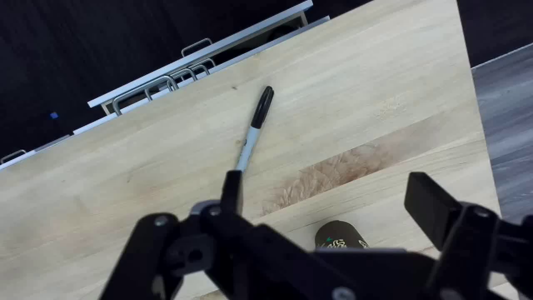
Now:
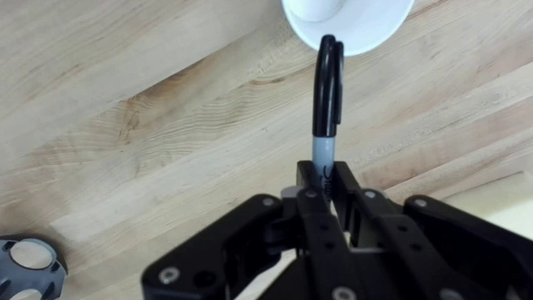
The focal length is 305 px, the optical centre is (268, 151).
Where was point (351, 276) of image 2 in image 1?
on the gripper
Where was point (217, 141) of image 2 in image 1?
out of view
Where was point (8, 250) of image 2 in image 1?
out of view
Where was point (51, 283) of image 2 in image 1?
out of view
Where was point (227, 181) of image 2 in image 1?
out of view
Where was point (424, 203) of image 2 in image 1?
on the gripper
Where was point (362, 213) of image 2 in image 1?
on the gripper
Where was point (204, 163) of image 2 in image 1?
out of view
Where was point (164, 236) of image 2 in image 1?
out of view
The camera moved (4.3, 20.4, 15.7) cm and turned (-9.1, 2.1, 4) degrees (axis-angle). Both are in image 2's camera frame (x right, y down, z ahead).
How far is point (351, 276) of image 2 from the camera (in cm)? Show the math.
In image 1: it moves with the camera, so can't triangulate
Depth ≈ 7.5 cm
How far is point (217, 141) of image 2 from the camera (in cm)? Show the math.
In image 1: out of view, so can't triangulate
Depth ≈ 34.9 cm
